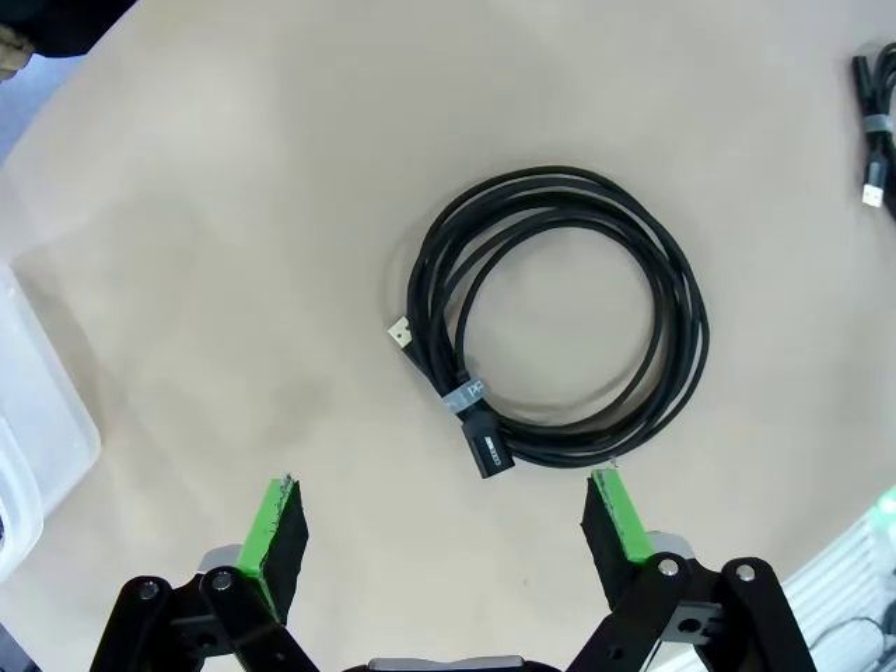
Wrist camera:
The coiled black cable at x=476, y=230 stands 3 cm high.
